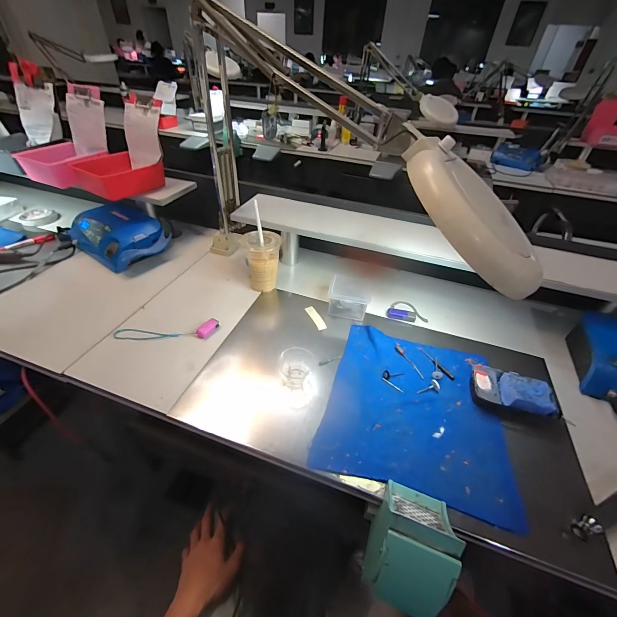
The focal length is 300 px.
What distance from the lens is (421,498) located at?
38.5cm

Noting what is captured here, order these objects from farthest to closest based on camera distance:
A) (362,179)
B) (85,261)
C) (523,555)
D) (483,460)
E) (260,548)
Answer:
(362,179)
(260,548)
(85,261)
(483,460)
(523,555)

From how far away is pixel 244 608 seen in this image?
75.4 cm

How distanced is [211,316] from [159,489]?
2.547 ft

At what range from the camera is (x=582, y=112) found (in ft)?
5.387

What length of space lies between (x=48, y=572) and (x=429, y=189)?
1.502 m

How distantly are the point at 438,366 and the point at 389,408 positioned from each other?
0.140 meters

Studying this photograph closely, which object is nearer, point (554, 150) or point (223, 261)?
point (223, 261)

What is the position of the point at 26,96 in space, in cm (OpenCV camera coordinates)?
(-77.4, -58.2, 81.6)

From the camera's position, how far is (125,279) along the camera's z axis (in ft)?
2.327

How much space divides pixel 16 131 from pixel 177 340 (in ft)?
3.037

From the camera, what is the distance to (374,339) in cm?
59.2

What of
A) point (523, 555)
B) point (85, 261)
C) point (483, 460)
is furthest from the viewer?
point (85, 261)

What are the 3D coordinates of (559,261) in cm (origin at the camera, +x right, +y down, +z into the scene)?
(67.4, -12.6, 79.6)

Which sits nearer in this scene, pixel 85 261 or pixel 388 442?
pixel 388 442

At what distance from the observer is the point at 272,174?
181.7cm

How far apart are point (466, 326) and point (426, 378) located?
21.4 centimetres

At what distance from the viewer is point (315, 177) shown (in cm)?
175.3

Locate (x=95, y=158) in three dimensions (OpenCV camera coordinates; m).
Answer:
(-0.556, -0.392, 0.775)

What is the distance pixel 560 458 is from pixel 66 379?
0.806 meters

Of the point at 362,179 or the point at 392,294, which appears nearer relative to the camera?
the point at 392,294

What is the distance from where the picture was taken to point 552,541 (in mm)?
366

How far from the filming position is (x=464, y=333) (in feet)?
2.143
